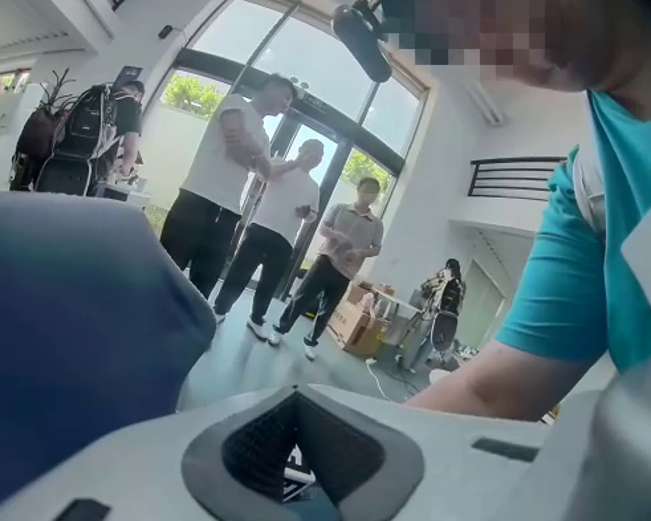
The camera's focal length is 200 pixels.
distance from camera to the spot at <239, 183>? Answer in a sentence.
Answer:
The camera sees the spot at <239, 183> at a depth of 38.7 inches.
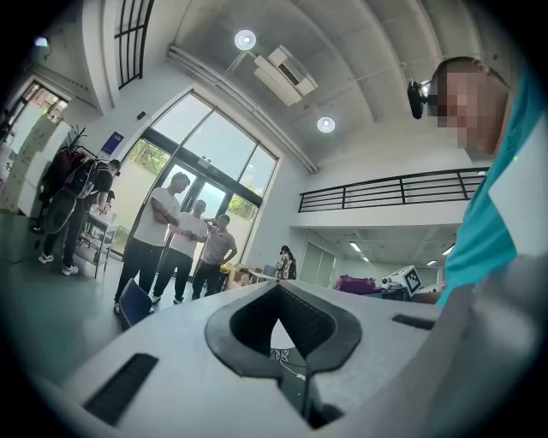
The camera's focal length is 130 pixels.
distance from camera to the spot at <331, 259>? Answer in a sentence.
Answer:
The camera sees the spot at <331, 259> at a depth of 251.9 inches.
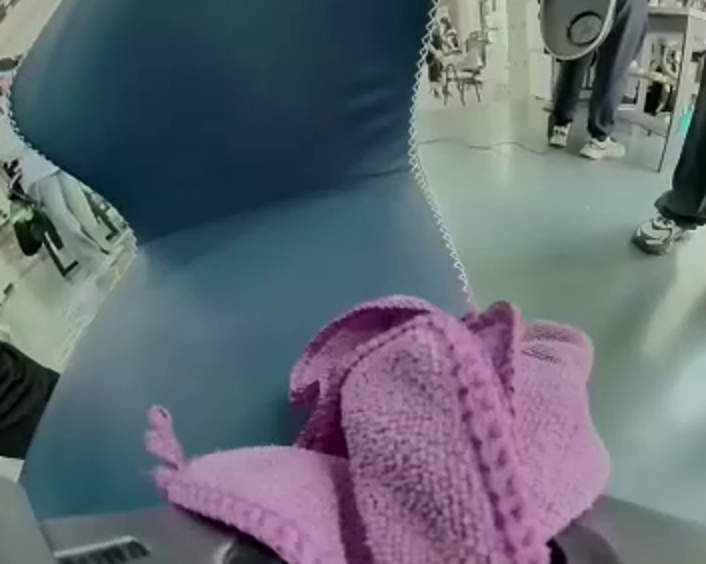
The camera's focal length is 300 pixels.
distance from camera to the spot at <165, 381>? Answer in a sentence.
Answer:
The camera sees the spot at <165, 381> at a depth of 8.3 inches.
